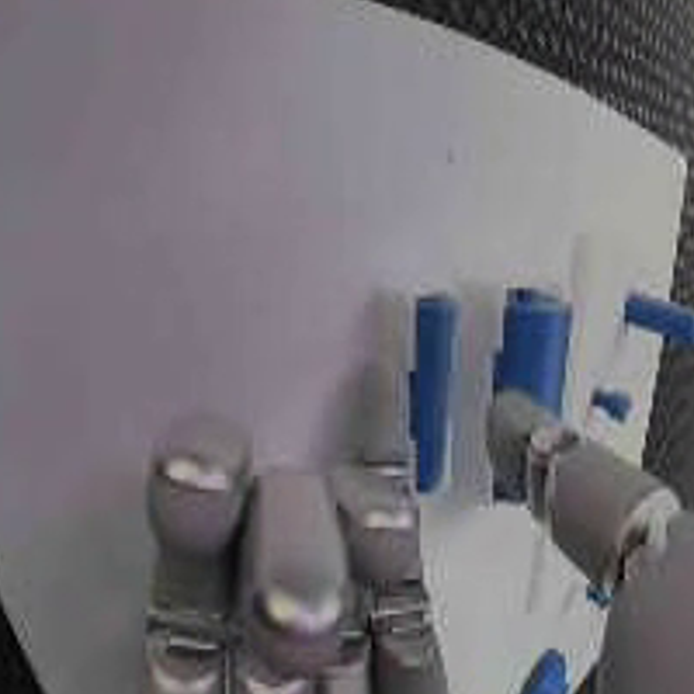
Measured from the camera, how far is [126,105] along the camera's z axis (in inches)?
3.73

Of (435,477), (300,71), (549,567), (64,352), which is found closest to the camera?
(64,352)

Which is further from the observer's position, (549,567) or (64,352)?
(549,567)

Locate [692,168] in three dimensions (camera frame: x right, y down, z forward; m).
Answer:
(0.247, -0.126, 0.292)

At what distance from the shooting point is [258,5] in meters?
0.108

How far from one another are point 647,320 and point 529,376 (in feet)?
0.405

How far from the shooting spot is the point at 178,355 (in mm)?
109

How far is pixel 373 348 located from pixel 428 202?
0.040 m

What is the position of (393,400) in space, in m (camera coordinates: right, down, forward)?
(0.015, 0.013, 0.149)

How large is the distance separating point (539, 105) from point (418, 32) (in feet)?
0.210

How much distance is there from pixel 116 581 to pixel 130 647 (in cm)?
1.6

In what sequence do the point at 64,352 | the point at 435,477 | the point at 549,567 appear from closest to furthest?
the point at 64,352 → the point at 435,477 → the point at 549,567

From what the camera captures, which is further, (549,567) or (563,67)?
(549,567)

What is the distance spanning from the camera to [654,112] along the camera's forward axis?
238 millimetres

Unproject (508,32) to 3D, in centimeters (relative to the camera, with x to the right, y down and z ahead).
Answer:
(5.2, -9.5, 15.7)

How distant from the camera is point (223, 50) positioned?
105mm

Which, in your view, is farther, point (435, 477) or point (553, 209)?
point (553, 209)

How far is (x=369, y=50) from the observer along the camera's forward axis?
4.97 inches

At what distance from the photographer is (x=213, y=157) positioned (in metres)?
0.107

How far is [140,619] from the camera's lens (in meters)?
0.108

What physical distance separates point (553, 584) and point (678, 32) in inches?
12.10

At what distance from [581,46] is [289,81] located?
14.5cm

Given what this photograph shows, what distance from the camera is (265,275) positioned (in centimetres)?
11.9
